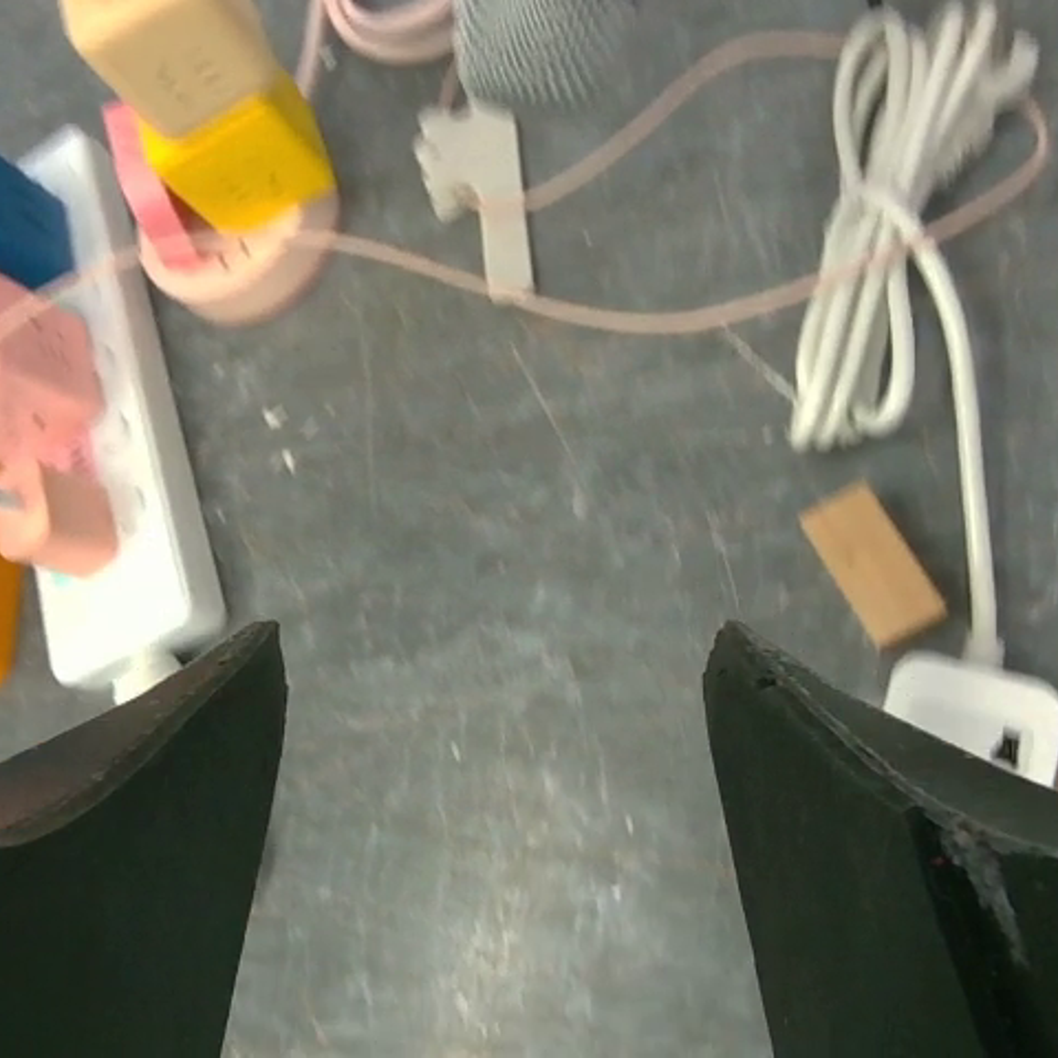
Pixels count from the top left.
Would the horizontal pixel coordinate of the centre be larger than that of the wooden block @ x=895, y=600?
=> no
Suppose the wooden block @ x=895, y=600 were placed in the pink adapter @ x=239, y=281's spot. Would it appear smaller in the camera image than it does now?
=> yes
Is the sign of range_to(the pink adapter @ x=239, y=281) minus range_to(the wooden block @ x=895, y=600) positive or negative?
=> positive
If the two vertical halves of the frame changed places, would the pink adapter @ x=239, y=281 be found to the right of the centre line?
=> yes
Were the wooden block @ x=895, y=600 swapped with the pink adapter @ x=239, y=281, would the wooden block @ x=895, y=600 move toward the left side of the frame?
=> yes
